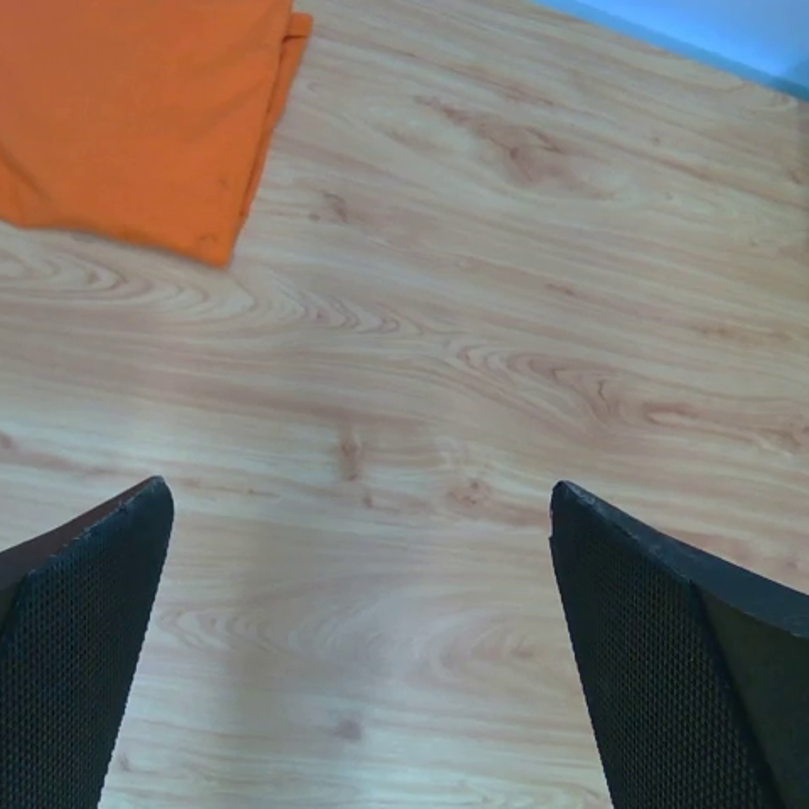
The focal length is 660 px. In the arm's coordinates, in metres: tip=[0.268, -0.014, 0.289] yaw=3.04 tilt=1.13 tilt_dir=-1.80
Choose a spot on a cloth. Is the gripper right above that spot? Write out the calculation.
Cloth: pixel (118, 118)
Spot straight below the gripper: (249, 550)
Offset right in the picture ~ -0.098 m
Offset up in the picture ~ 0.263 m
Picture right, in the arm's axes = (cos(yaw), sin(yaw)) = (cos(3.04), sin(3.04)) = (-0.995, 0.101)
Picture up, in the arm's axes = (-sin(yaw), cos(yaw)) = (-0.101, -0.995)
Move = offset right * picture right + offset up * picture up = -0.098 * (-0.995, 0.101) + 0.263 * (-0.101, -0.995) = (0.071, -0.272) m
Goal = tip + move = (0.268, -0.014) + (0.071, -0.272) = (0.339, -0.286) m
Distance to move = sqrt(0.071**2 + (-0.272)**2) = 0.281 m
Lined up (within 0.02 m)? 0.281 >= 0.02, so no
